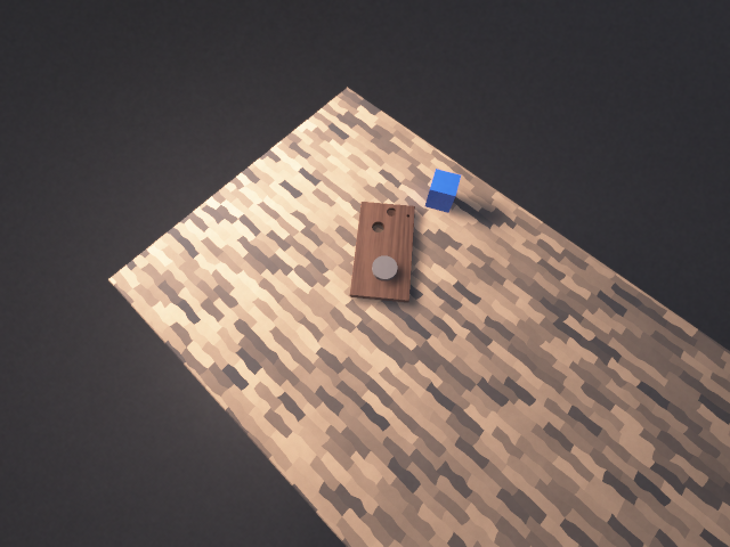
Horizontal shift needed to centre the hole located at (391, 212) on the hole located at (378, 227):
37 mm
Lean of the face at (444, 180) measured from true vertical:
90°
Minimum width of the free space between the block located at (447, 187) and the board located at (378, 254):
19 mm
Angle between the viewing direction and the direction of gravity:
21°
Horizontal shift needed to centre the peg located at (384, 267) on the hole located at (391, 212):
107 mm
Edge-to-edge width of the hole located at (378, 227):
21 mm
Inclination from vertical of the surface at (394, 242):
90°
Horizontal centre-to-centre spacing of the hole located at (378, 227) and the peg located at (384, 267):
77 mm
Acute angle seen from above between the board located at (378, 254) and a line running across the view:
84°
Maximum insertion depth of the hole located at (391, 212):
6 mm
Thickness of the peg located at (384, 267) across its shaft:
40 mm
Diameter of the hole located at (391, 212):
17 mm
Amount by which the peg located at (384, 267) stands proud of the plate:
9 mm
